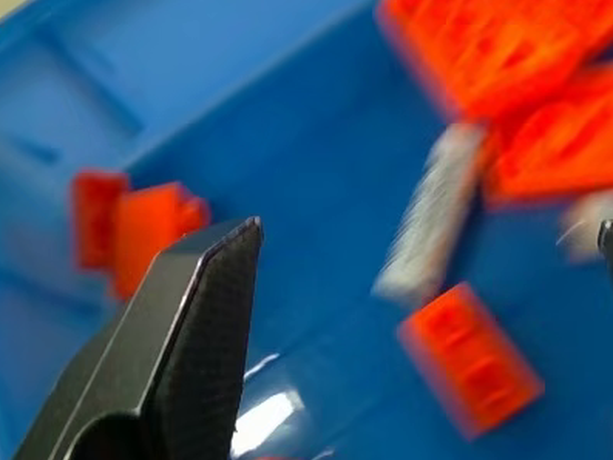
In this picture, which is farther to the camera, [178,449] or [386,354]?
[386,354]

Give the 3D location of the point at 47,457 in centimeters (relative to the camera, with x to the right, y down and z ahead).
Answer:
(-2.4, 2.1, 5.8)

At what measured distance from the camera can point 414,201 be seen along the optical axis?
6.76 inches

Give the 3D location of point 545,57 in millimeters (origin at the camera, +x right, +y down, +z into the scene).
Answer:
(64, -46, 157)

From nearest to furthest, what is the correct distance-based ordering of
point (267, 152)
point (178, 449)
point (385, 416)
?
point (178, 449), point (385, 416), point (267, 152)

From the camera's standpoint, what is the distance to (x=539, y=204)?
0.16 metres

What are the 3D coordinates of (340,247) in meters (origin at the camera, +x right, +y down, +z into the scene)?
(0.010, 0.005, 0.174)

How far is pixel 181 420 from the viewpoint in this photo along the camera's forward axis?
0.216 ft

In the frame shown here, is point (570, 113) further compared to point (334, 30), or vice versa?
point (334, 30)

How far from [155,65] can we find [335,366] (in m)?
0.10

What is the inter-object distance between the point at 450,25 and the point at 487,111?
0.102 ft

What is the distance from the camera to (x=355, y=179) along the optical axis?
0.595 ft

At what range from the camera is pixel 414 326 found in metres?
0.15

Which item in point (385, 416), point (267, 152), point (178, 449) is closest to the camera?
point (178, 449)

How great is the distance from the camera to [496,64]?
0.16 metres

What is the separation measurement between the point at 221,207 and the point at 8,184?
62 millimetres

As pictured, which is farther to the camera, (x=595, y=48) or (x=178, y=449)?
(x=595, y=48)

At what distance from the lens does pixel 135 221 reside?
0.601 ft

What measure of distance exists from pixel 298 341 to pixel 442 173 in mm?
59

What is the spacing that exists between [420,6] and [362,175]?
2.15 inches

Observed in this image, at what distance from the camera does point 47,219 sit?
189mm

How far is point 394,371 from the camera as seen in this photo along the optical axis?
0.502ft
